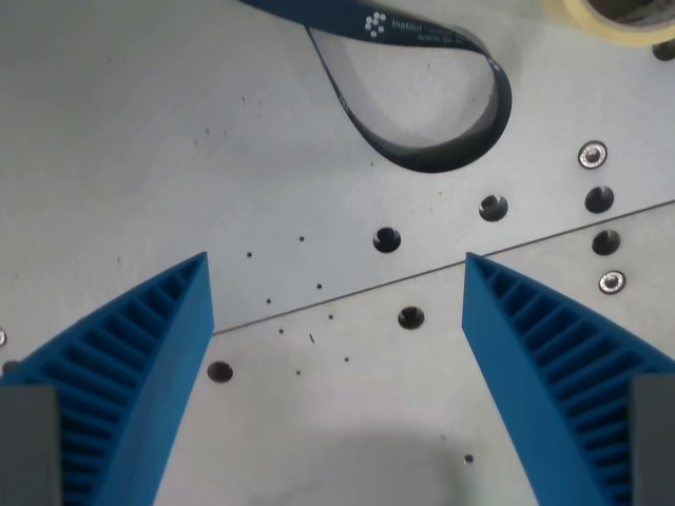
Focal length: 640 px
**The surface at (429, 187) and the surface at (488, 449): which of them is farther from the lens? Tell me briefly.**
the surface at (488, 449)

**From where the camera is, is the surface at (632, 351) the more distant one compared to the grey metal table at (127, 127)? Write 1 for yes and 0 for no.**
0

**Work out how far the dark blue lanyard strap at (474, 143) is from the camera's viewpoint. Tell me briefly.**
Roughly 38.6 cm from the viewpoint.

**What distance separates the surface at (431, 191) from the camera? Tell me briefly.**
That's 40.2 cm.

